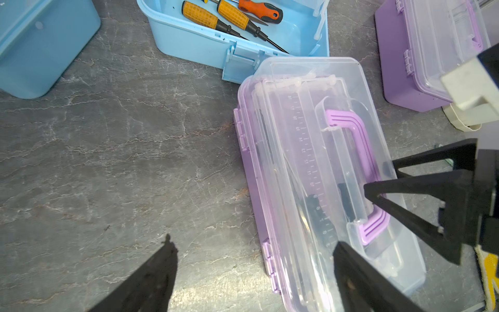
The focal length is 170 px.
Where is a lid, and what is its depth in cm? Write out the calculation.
Location: (312, 132)
Edge pixels: (260, 196), (390, 159)
Span in the image = √((390 − 260)² + (196 − 159)²) = 135 px
Real span ≈ 14.2 cm
Distance = focal length × real span / span in the image = 170 × 14.2 / 135 = 17.9 cm
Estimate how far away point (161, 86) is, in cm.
26.0
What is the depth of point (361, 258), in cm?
8.0
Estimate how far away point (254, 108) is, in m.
0.167
